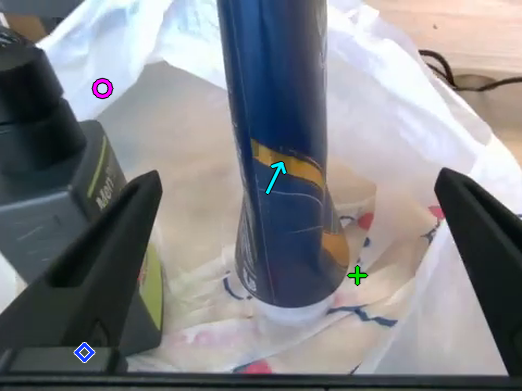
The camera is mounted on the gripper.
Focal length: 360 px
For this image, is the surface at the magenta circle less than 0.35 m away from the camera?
yes
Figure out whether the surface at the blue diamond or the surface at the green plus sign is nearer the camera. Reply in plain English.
Between the surface at the blue diamond and the surface at the green plus sign, the nearer to the camera turns out to be the surface at the blue diamond.
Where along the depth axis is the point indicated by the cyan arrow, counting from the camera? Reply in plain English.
Measured from the camera, the point indicated by the cyan arrow is 0.102 m away.
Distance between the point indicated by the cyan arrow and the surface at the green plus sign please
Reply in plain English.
The segment joining the point indicated by the cyan arrow and the surface at the green plus sign has a length of 0.104 m.
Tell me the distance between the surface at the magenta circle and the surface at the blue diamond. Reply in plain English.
Taking depth into account, the surface at the magenta circle and the surface at the blue diamond are 0.155 m apart.
